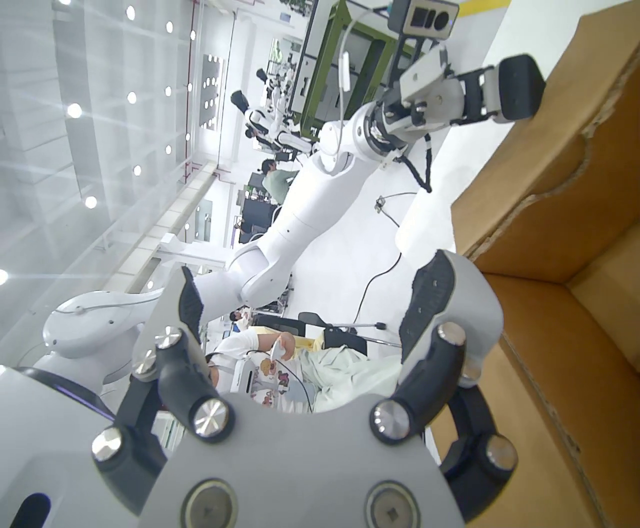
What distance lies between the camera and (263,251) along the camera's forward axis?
1.413 feet

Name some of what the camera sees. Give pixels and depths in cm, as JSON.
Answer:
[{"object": "box wall", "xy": [540, 199], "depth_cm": 16.8}]

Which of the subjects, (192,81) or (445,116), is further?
(192,81)

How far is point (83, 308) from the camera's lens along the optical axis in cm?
34.7

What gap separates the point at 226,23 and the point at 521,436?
23.570 feet

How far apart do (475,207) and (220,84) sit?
22.286 feet

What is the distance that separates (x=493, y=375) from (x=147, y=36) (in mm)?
6462

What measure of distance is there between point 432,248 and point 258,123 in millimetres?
3099

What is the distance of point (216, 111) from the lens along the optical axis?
18.562 feet

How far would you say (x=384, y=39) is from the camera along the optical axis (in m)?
1.22

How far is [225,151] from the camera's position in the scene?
19.764 feet

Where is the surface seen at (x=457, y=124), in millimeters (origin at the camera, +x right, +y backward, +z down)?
(152, -231, -132)

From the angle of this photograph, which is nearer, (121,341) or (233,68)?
(121,341)

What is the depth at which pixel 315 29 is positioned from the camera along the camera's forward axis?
134.4 centimetres

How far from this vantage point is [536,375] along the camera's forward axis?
14.7 cm

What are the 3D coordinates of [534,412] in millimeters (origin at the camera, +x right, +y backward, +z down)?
(150, -140, 105)

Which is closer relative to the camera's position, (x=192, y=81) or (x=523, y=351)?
(x=523, y=351)

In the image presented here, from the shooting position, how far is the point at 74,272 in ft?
13.24
